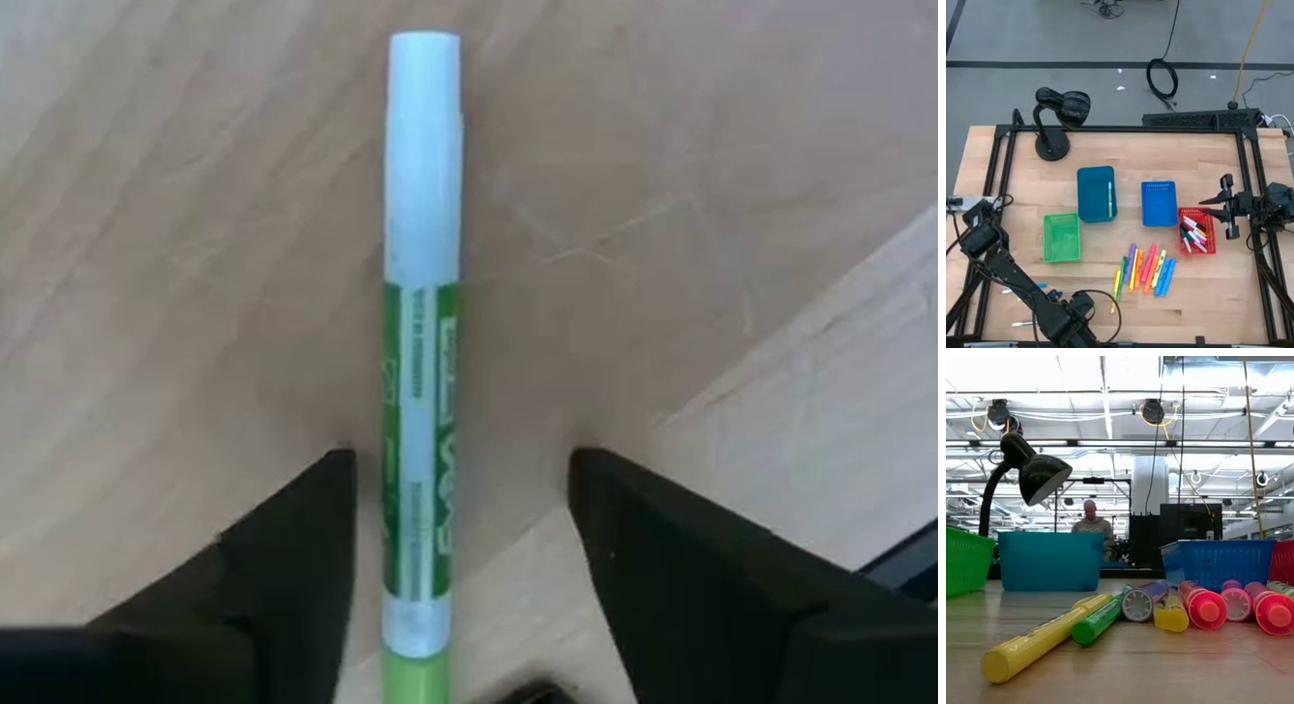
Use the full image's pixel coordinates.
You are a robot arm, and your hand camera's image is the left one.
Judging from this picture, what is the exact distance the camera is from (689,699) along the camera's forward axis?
77mm

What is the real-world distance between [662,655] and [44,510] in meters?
0.090

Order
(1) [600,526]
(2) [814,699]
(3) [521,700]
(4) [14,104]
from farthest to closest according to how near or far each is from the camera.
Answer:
(3) [521,700], (1) [600,526], (4) [14,104], (2) [814,699]

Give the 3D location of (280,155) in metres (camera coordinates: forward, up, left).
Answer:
(0.083, 0.024, 0.023)

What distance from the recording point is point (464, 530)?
10.5cm

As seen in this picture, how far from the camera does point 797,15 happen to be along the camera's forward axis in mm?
84

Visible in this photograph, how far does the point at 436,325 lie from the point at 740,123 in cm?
4.4

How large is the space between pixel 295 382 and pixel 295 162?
0.030 m

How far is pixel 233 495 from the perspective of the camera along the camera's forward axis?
0.101 metres

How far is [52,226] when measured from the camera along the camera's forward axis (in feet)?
0.276

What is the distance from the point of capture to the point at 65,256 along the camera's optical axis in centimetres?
8.6

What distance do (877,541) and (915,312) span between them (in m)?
0.038

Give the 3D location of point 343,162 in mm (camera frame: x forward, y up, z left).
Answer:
(84, 23, 16)

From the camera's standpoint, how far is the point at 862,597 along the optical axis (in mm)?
65

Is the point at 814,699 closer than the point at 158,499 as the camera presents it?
Yes

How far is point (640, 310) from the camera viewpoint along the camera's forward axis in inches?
3.73

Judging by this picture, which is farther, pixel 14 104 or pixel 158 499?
pixel 158 499
